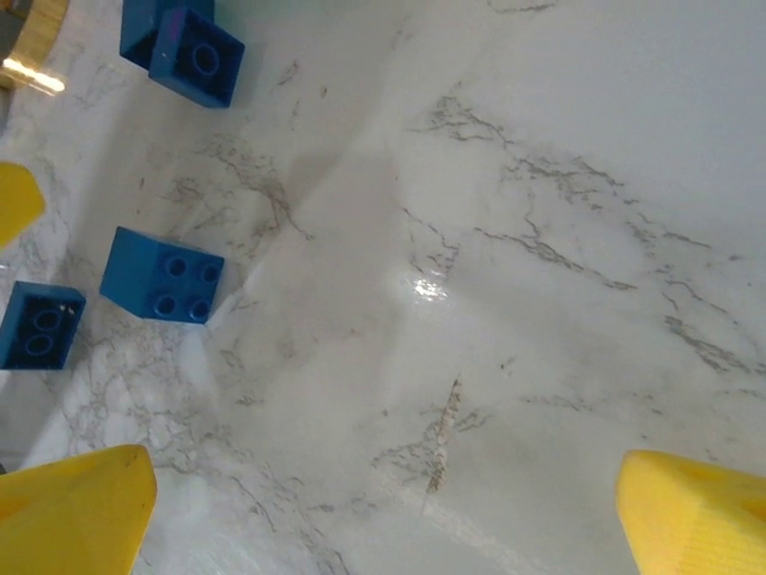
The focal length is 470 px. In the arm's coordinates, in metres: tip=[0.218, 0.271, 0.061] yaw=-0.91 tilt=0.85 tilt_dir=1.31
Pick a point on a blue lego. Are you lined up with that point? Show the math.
Blue lego: at (158, 278)
Going straight down, the gripper lands at: (485, 449)
Gap right in the image ≈ -0.125 m
Gap up in the image ≈ 0.061 m
Image right, in the arm's axes = (cos(yaw), sin(yaw)) = (cos(-0.91), sin(-0.91)) = (0.614, -0.790)
Image up, in the arm's axes = (-sin(yaw), cos(yaw)) = (0.790, 0.614)
Move = gap right · image right + gap up · image up = -0.125 · (0.614, -0.790) + 0.061 · (0.790, 0.614) = (-0.029, 0.136) m
Goal = tip + move = (0.218, 0.271) + (-0.029, 0.136) = (0.189, 0.407) m
Length of the move = √((-0.029)² + 0.136²) = 0.139 m
Lined up (within 0.02 m)? 0.139 ≥ 0.02, so no
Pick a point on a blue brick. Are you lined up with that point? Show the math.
Blue brick: at (43, 314)
Going straight down, the gripper lands at: (485, 449)
Gap right in the image ≈ -0.255 m
Gap up in the image ≈ 0.058 m
Image right, in the arm's axes = (cos(yaw), sin(yaw)) = (cos(-0.91), sin(-0.91)) = (0.614, -0.790)
Image up, in the arm's axes = (-sin(yaw), cos(yaw)) = (0.790, 0.614)
Move = gap right · image right + gap up · image up = -0.255 · (0.614, -0.790) + 0.058 · (0.790, 0.614) = (-0.111, 0.237) m
Goal = tip + move = (0.218, 0.271) + (-0.111, 0.237) = (0.107, 0.508) m
Length of the move = √((-0.111)² + 0.237²) = 0.262 m
Lined up (within 0.02 m)? 0.262 ≥ 0.02, so no
